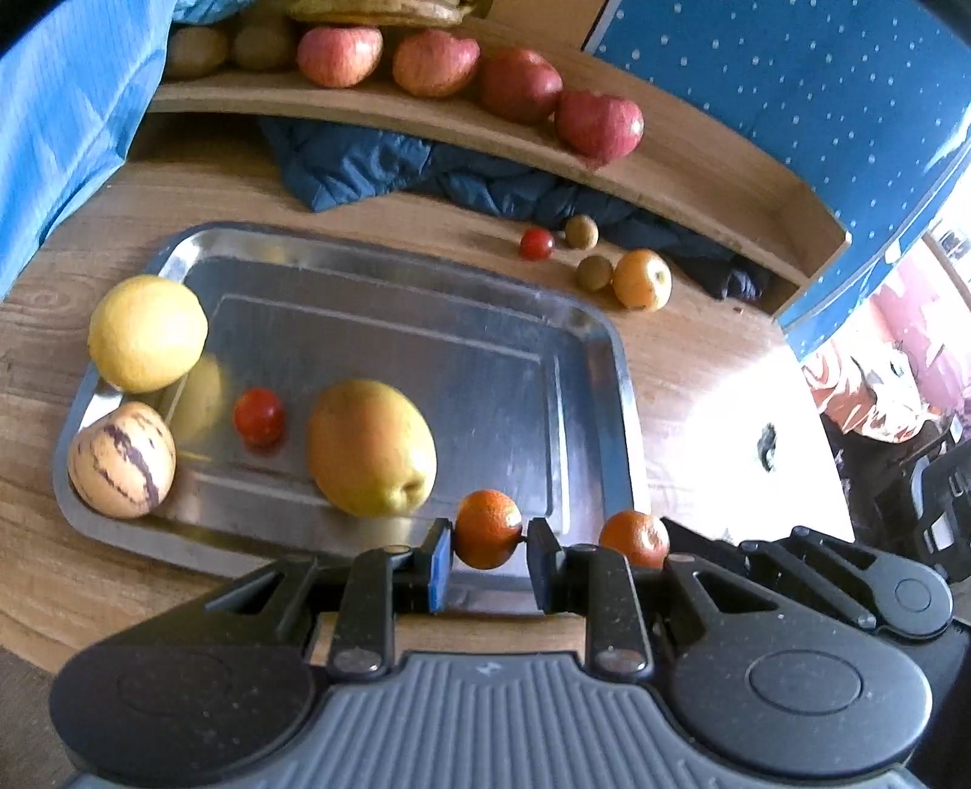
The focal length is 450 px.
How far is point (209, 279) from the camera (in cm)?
22.1
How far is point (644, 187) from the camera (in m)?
0.312
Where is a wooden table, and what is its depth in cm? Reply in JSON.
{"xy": [698, 377], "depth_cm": 31.3}
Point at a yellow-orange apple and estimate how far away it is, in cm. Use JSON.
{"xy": [642, 280], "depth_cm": 29.6}
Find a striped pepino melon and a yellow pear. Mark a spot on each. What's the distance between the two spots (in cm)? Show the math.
Striped pepino melon: at (122, 460), depth ≈ 12.4 cm
Yellow pear: at (371, 448), depth ≈ 15.7 cm
Gap across the image ≈ 9.3 cm
Depth gap = 15.7 − 12.4 = 3.3 cm
Total distance = √(gap across the image² + depth gap²) = √(9.3² + 3.3²) = 9.9 cm
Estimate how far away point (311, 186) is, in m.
0.270
